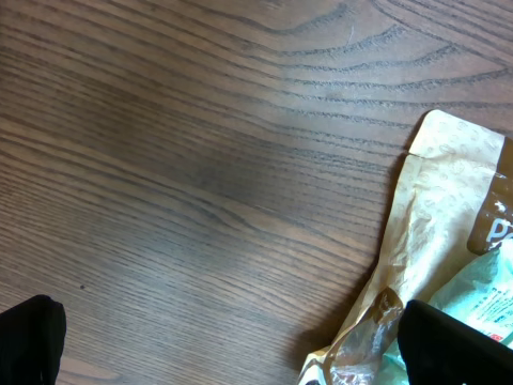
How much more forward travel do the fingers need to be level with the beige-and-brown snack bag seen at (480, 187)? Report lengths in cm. About 10.0 cm
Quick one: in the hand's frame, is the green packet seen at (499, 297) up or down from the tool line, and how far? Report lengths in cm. Down by 4.1 cm
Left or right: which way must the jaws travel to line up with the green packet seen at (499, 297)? Right
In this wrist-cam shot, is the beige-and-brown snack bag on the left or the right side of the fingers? Right
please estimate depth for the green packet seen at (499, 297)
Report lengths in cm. About 15.9 cm
